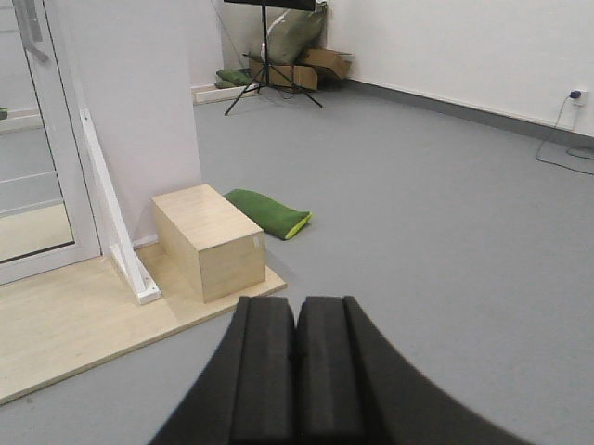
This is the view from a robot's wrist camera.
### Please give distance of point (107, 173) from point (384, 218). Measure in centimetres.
roughly 121.5 centimetres

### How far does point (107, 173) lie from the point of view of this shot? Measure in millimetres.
Somewhere near 1595 millimetres.

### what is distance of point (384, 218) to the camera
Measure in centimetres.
I'd estimate 216.1 centimetres.

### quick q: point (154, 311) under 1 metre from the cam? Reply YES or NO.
NO

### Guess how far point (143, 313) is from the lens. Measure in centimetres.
That's 150.3 centimetres.

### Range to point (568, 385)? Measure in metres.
Somewhere near 1.279 metres.

